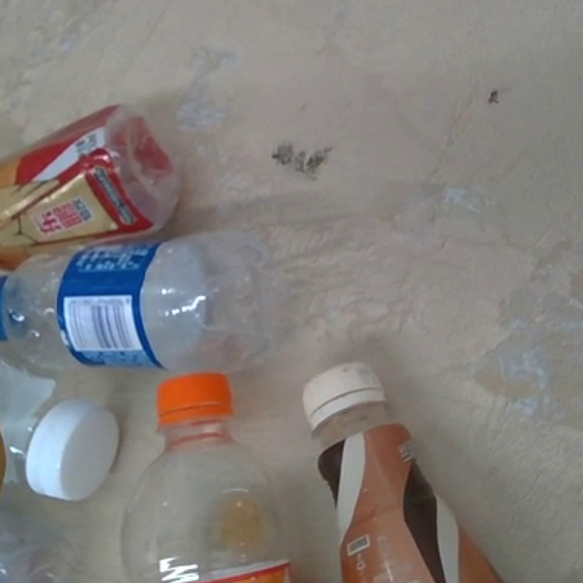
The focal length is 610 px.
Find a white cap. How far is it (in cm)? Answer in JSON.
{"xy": [73, 448], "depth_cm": 25.3}
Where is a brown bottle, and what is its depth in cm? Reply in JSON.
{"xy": [401, 540], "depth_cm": 19.5}
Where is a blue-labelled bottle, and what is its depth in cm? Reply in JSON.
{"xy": [185, 303], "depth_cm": 23.7}
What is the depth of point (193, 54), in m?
0.366
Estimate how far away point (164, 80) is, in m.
0.365
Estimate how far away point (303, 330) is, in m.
0.280
